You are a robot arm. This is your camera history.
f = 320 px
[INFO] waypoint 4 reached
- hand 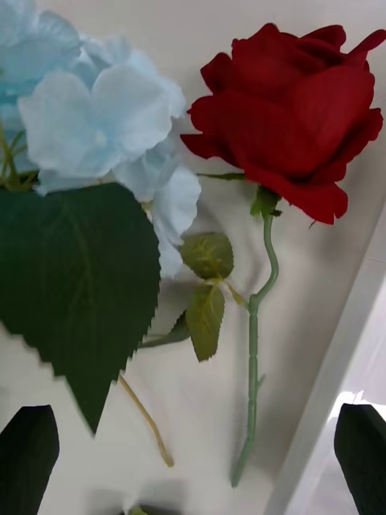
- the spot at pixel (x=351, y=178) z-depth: 186mm
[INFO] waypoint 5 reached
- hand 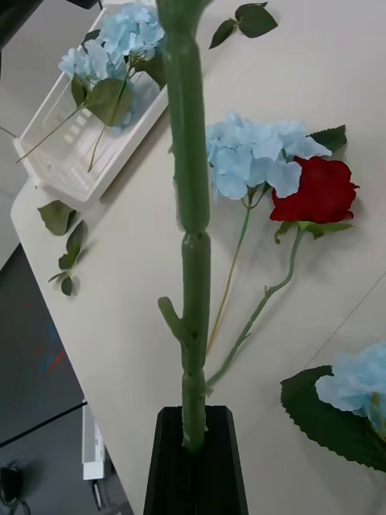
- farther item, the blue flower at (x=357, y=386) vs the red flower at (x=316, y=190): the red flower
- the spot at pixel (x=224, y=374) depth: 352mm
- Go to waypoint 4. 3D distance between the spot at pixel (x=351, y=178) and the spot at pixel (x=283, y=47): 89mm
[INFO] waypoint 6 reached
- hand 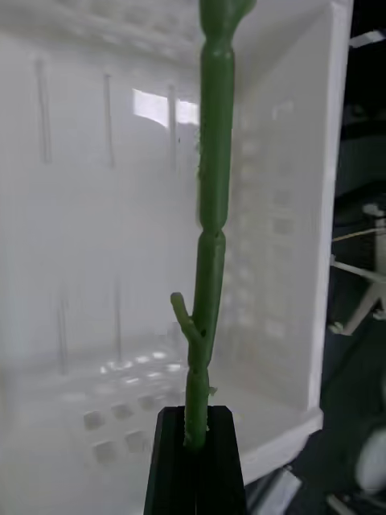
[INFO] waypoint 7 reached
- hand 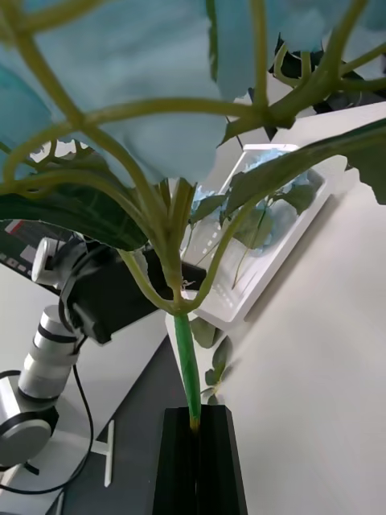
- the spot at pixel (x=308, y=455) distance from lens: 399mm
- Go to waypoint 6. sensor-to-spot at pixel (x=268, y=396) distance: 306mm
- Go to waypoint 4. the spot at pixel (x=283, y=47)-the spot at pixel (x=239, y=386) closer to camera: the spot at pixel (x=283, y=47)
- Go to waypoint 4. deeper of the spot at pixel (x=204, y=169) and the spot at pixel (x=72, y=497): the spot at pixel (x=72, y=497)
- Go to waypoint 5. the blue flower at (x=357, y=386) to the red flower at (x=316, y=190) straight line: 168mm
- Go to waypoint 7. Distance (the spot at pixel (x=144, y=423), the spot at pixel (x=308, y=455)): 2163mm
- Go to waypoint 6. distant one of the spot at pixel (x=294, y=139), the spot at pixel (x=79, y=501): the spot at pixel (x=294, y=139)
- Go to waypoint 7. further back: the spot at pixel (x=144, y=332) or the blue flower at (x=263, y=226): the spot at pixel (x=144, y=332)
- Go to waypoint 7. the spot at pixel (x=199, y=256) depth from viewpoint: 827mm
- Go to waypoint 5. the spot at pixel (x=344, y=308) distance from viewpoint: 302mm
